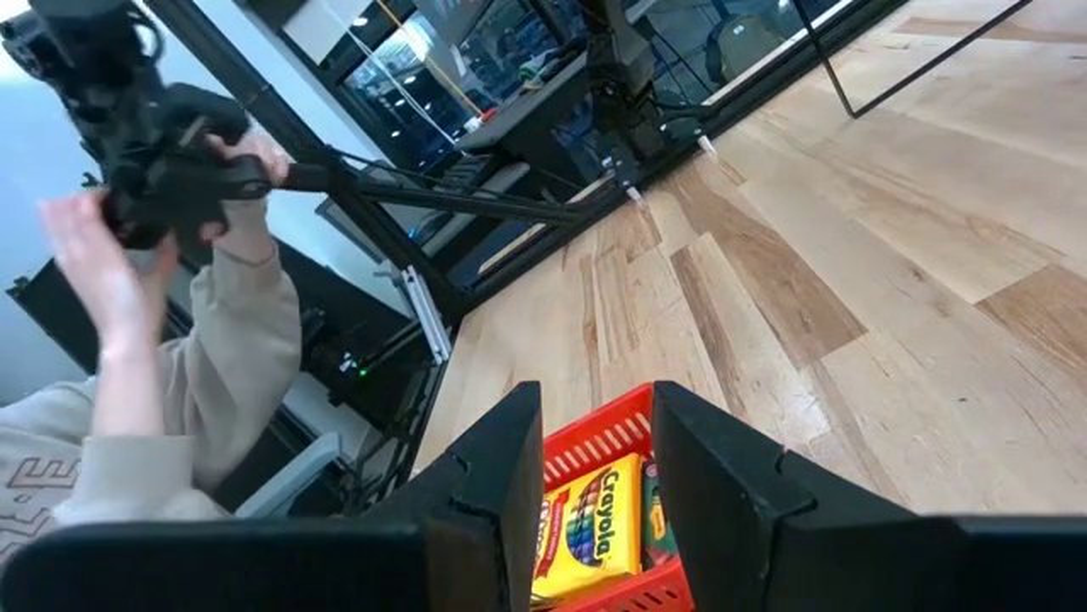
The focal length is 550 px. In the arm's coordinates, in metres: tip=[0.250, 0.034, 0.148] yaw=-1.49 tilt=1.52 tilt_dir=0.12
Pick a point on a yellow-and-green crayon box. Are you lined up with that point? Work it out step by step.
Yellow-and-green crayon box: at (593, 521)
Going straight down, the gripper lands: below the picture
Offset right in the picture ≈ -0.084 m
Offset up in the picture ≈ 0.112 m
Picture right, in the arm's axes = (cos(yaw), sin(yaw)) = (cos(-1.49), sin(-1.49)) = (0.081, -0.997)
Picture up, in the arm's axes = (-sin(yaw), cos(yaw)) = (0.997, 0.081)
Move = offset right × picture right + offset up × picture up = -0.084 × (0.081, -0.997) + 0.112 × (0.997, 0.081) = (0.105, 0.093) m
Target = tip + move = (0.250, 0.034) + (0.105, 0.093) = (0.355, 0.127) m
Length of the move = √(0.105² + 0.093²) = 0.140 m
Lined up (within 0.02 m)? 0.140 ≥ 0.02, so no
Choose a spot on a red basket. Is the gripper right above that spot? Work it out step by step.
Red basket: at (598, 437)
Going straight down, the gripper lands: below the picture
Offset right in the picture ≈ -0.072 m
Offset up in the picture ≈ 0.161 m
Picture right, in the arm's axes = (cos(yaw), sin(yaw)) = (cos(-1.49), sin(-1.49)) = (0.081, -0.997)
Picture up, in the arm's axes = (-sin(yaw), cos(yaw)) = (0.997, 0.081)
Move = offset right × picture right + offset up × picture up = -0.072 × (0.081, -0.997) + 0.161 × (0.997, 0.081) = (0.155, 0.085) m
Target = tip + move = (0.250, 0.034) + (0.155, 0.085) = (0.405, 0.119) m
Length of the move = √(0.155² + 0.085²) = 0.177 m
Lined up (within 0.02 m)? 0.177 ≥ 0.02, so no
